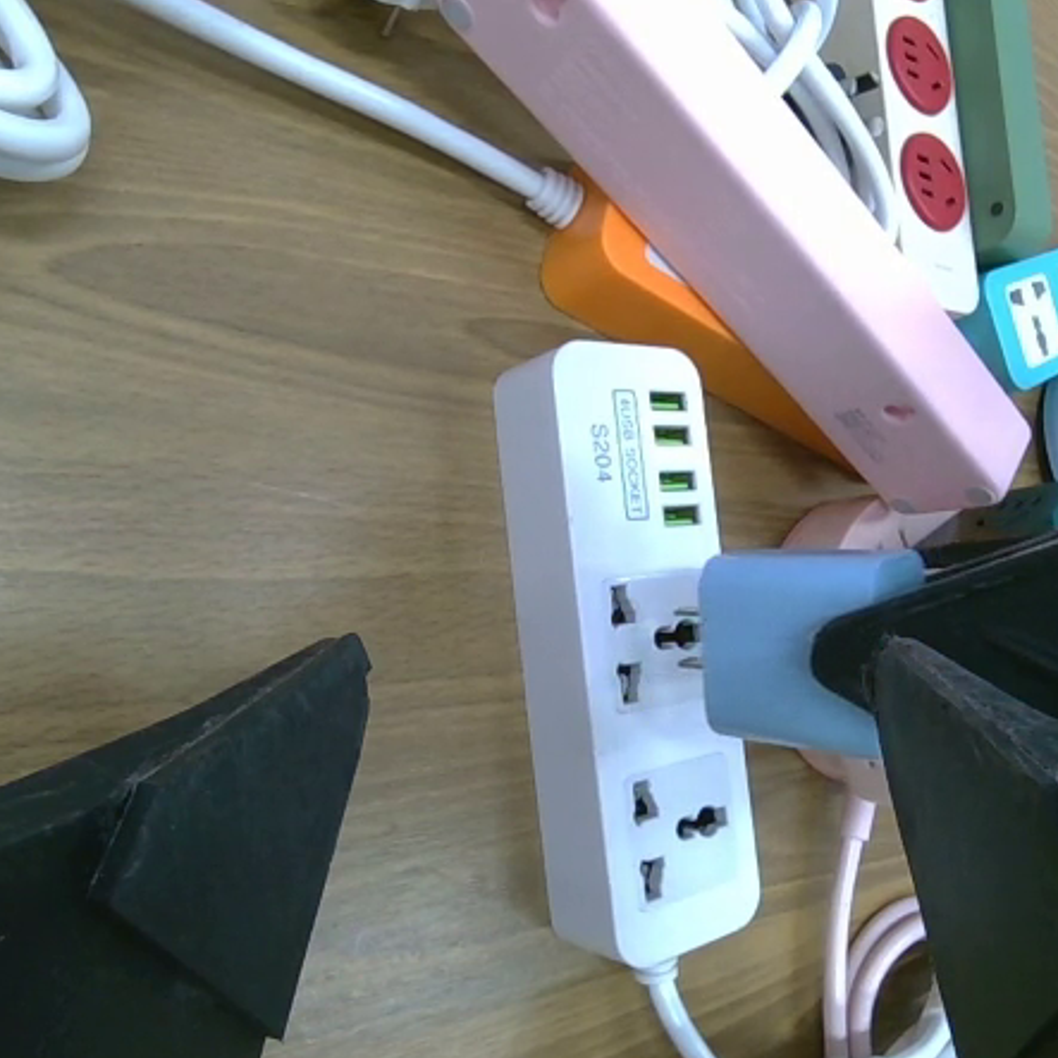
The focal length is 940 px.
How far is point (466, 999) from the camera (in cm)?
23.2
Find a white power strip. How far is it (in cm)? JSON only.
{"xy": [646, 827], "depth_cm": 23.3}
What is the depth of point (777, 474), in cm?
31.7
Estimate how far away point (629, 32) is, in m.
0.200
